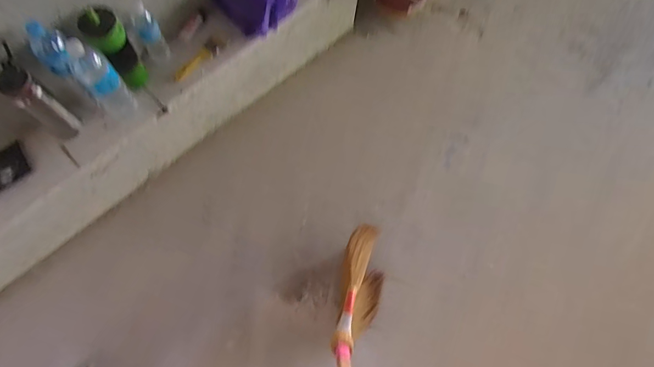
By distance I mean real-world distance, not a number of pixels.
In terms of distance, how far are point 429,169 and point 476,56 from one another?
47.9 cm

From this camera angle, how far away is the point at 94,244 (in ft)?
3.599

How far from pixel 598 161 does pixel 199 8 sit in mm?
1374

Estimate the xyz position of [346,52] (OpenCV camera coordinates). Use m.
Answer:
(0.067, -0.479, 1.390)

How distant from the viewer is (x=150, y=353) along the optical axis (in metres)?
1.035

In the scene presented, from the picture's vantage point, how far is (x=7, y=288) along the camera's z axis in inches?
39.81

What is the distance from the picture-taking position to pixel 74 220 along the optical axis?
104.3 cm

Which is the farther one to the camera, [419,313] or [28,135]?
[419,313]

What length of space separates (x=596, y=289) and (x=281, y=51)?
1.196 m

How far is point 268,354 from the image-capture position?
3.474ft

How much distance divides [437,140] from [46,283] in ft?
4.287

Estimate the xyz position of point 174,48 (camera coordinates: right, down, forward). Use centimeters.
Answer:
(-42.4, -37.4, 102.2)

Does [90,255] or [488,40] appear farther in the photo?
[488,40]

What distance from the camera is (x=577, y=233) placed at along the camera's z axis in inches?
48.18

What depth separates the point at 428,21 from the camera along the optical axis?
1472 mm

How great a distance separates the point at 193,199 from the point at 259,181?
0.225 m

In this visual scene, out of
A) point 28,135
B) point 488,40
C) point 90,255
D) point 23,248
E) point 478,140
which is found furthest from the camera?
point 488,40

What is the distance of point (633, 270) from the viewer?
1.198 metres

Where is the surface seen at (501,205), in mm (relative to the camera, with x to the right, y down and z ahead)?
(564, 73, 1246)

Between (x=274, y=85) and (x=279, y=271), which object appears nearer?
(x=279, y=271)

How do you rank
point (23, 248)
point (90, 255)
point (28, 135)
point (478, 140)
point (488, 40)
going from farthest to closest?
point (488, 40), point (478, 140), point (90, 255), point (23, 248), point (28, 135)

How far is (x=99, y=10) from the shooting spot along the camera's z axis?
79.6 centimetres

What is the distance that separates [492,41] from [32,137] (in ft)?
4.889
